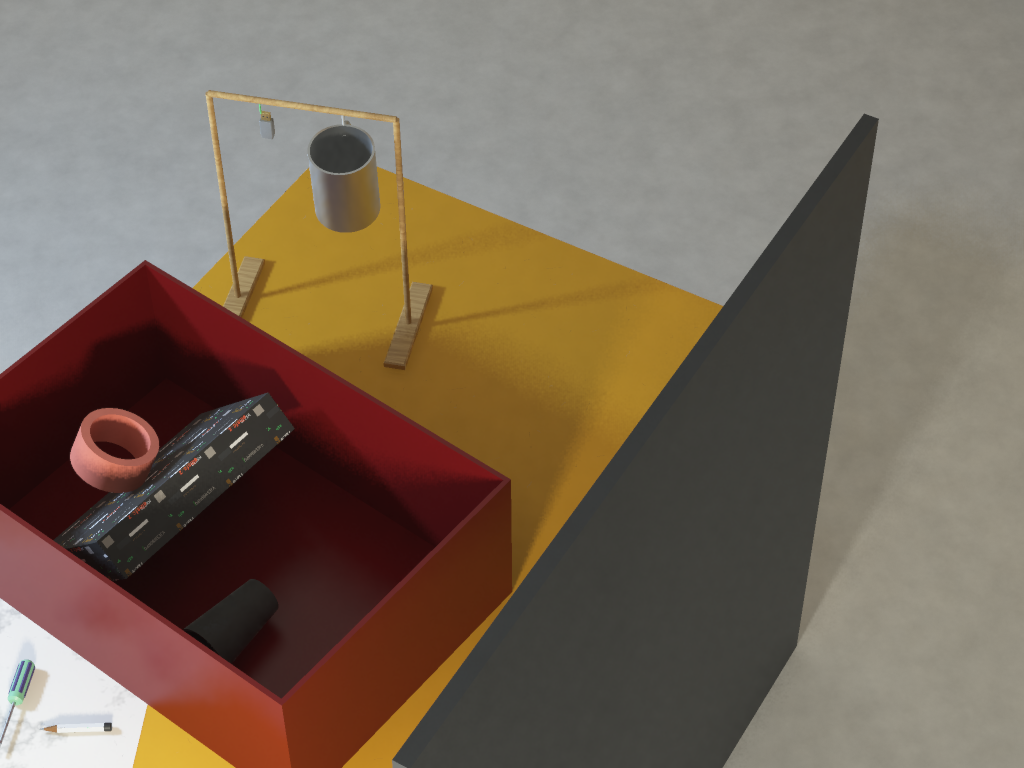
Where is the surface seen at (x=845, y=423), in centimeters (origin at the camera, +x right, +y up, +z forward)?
(59.0, -7.0, 382.6)

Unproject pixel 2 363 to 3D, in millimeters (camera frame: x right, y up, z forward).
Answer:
(-927, 37, 3937)

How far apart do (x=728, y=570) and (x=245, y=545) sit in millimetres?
643

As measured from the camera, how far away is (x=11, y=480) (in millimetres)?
2770

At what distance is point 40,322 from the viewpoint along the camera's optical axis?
400.6 cm

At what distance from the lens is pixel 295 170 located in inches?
168.55

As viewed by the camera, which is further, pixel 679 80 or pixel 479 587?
pixel 679 80

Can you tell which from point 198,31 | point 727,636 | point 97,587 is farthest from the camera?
point 198,31

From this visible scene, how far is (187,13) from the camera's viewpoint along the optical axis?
181.77 inches

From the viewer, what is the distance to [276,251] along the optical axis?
3.115m

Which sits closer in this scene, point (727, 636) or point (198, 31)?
point (727, 636)

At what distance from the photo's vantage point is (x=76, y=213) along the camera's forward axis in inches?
165.45

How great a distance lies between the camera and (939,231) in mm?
4152

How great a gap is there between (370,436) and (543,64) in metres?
1.970

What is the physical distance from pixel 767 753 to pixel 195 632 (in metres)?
1.145

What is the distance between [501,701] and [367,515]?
0.606 meters

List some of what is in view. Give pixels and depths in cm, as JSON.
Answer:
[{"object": "mug", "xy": [344, 177], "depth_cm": 270.9}, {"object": "pencil", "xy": [80, 727], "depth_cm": 256.2}]

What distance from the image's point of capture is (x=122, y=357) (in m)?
2.841
